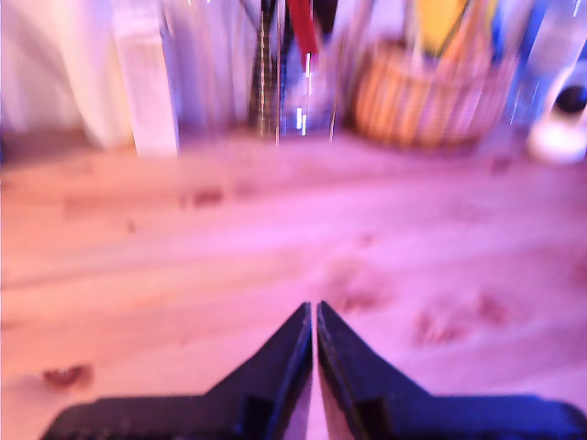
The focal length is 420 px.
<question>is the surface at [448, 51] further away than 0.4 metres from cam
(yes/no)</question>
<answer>yes</answer>
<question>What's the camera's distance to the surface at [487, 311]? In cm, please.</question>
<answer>36.9 centimetres</answer>
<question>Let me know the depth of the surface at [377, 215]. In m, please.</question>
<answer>0.466 metres</answer>
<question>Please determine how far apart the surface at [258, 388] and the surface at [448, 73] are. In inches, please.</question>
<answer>20.8 inches</answer>
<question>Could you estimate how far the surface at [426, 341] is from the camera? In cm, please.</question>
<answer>34.1 centimetres</answer>
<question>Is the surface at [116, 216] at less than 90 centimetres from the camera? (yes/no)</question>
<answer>yes</answer>
